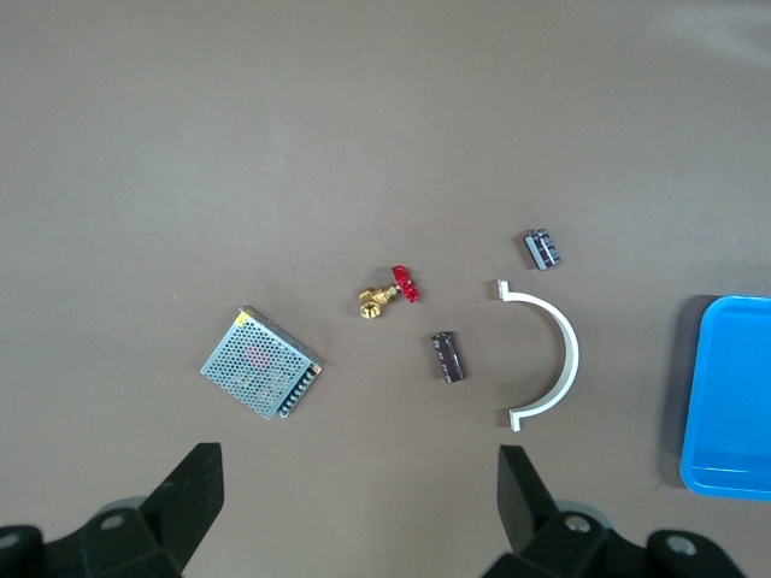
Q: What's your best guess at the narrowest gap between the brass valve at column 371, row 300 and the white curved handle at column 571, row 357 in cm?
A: 10
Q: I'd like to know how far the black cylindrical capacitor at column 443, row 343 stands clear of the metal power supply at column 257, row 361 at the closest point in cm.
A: 14
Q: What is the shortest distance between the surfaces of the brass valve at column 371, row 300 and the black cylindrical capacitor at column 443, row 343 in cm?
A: 6
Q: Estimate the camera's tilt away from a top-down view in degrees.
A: 6
